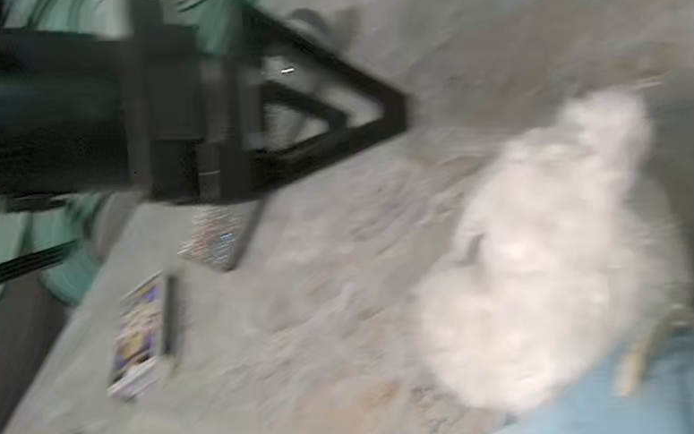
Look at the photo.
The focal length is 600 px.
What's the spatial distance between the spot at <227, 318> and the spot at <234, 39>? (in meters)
It's about 0.321m.

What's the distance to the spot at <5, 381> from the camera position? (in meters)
Roughly 0.740m from the viewpoint.

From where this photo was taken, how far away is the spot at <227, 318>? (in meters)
It's roughly 0.530m from the lens.

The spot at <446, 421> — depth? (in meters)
Its depth is about 0.337m.

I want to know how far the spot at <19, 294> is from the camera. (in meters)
It's 0.734m away.

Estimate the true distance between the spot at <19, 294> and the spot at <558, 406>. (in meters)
About 0.667m.

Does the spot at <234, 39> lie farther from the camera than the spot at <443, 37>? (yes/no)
no

